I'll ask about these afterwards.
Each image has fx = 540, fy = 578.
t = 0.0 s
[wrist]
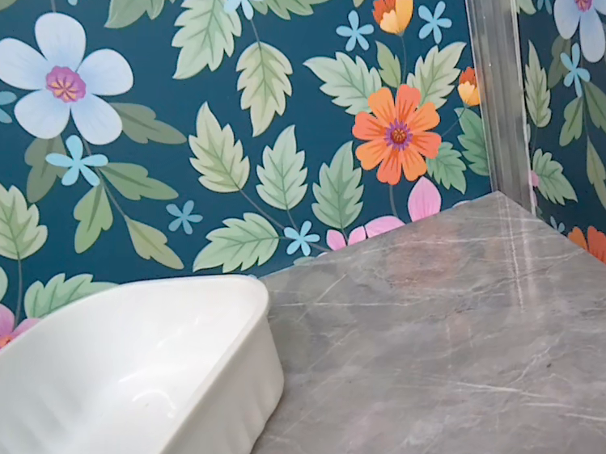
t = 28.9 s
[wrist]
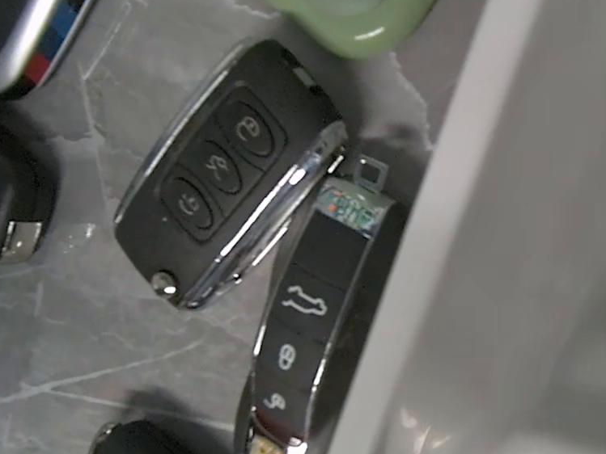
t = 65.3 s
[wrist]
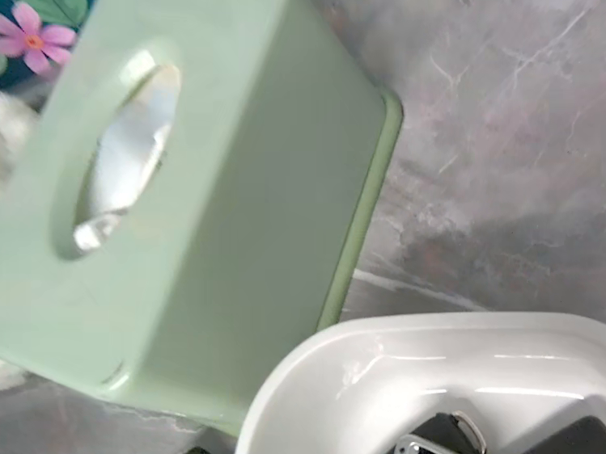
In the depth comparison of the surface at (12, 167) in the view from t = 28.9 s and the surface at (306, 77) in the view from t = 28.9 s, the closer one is the surface at (306, 77) in the view from t = 28.9 s.
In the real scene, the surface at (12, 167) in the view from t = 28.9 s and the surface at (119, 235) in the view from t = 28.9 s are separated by 5 cm, point to point.
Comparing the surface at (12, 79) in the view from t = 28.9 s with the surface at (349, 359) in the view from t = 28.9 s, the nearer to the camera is the surface at (349, 359) in the view from t = 28.9 s.
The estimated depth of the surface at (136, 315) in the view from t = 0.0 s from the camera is 41 cm.
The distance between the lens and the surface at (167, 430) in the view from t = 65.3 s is 30 cm.
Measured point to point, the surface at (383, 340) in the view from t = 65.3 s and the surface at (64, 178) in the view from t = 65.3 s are 14 cm apart.
